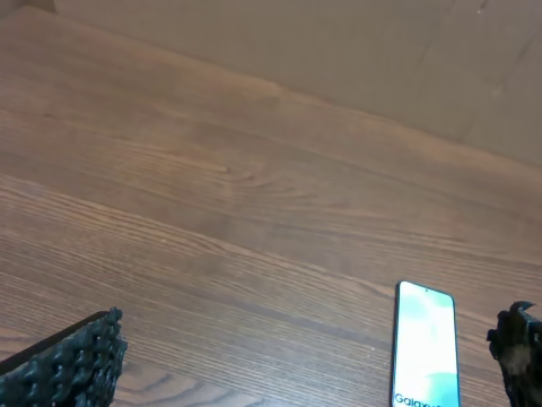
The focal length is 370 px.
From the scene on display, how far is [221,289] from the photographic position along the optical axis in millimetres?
419

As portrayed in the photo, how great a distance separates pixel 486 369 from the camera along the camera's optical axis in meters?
0.41

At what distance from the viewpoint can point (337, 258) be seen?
1.548ft

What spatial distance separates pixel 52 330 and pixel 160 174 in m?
0.23

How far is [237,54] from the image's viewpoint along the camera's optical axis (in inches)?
26.96

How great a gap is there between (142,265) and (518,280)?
0.51 m

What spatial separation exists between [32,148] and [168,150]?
0.17 metres

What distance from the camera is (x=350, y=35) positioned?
0.61 m

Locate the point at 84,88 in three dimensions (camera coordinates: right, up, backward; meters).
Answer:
(-0.291, 0.179, -0.593)

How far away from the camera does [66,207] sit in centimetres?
45.3

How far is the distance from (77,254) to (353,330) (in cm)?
32.0

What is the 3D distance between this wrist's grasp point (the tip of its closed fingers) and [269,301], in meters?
0.33

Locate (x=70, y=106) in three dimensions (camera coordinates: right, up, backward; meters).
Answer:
(-0.295, 0.143, -0.562)

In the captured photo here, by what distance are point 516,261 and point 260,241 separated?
38.8 cm

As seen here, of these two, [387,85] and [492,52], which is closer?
[492,52]

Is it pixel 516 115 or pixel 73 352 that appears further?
pixel 516 115

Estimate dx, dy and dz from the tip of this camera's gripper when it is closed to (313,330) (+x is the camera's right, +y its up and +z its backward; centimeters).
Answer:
(4.2, -10.8, -31.1)

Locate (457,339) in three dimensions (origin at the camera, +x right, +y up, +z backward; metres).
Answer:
(0.226, -0.165, -0.426)

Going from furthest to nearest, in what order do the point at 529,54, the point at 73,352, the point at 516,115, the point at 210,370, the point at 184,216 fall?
the point at 516,115, the point at 529,54, the point at 184,216, the point at 210,370, the point at 73,352

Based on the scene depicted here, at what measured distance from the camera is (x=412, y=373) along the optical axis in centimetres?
38.6

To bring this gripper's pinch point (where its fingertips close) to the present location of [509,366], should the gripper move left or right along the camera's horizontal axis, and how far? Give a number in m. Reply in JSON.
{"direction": "right", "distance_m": 0.053}

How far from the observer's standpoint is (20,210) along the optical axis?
0.44 meters

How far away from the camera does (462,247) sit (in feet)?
1.71

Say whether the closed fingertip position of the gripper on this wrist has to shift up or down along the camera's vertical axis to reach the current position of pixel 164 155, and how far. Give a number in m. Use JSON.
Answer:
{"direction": "up", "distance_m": 0.102}

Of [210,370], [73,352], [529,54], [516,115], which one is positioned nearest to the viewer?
[73,352]

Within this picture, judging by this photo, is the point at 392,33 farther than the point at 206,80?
No

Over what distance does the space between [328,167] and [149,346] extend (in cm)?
35.5
